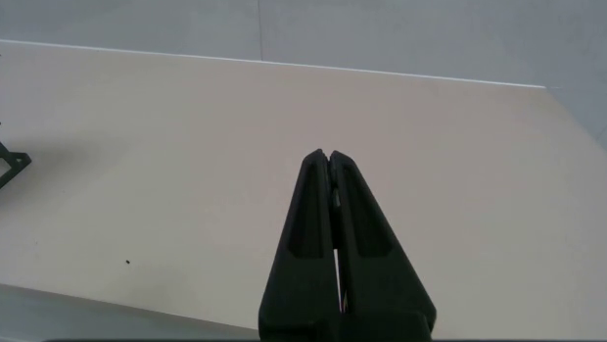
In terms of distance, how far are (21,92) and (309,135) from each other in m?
0.519

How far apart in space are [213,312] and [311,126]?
305 millimetres

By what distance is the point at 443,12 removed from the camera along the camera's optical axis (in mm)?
553

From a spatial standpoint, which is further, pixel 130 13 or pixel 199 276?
pixel 130 13

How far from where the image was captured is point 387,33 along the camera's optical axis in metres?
0.599

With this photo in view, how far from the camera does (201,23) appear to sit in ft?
2.126

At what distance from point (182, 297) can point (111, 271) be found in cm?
8.5

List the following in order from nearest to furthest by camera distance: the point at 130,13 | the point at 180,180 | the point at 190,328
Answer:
the point at 190,328 → the point at 180,180 → the point at 130,13

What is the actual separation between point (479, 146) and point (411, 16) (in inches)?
10.43

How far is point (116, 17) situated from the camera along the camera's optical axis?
2.222 ft

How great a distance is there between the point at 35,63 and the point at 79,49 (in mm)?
86

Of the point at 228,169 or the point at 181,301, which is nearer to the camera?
the point at 181,301

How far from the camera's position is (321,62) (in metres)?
0.662

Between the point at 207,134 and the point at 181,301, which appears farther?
the point at 207,134

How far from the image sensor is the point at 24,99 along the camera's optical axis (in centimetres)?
54.7

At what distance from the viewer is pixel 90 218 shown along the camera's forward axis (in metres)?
0.376

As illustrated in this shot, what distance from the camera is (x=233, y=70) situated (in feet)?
2.101

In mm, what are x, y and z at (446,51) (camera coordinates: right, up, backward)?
(271, 226, -600)

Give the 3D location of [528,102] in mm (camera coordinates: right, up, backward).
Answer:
(408, 125, -575)

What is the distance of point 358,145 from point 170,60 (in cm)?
44.8

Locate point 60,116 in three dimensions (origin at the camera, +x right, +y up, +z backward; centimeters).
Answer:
(-39.2, 8.9, -51.7)

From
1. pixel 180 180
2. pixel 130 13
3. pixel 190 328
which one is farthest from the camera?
pixel 130 13

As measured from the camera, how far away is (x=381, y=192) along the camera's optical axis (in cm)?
41.2
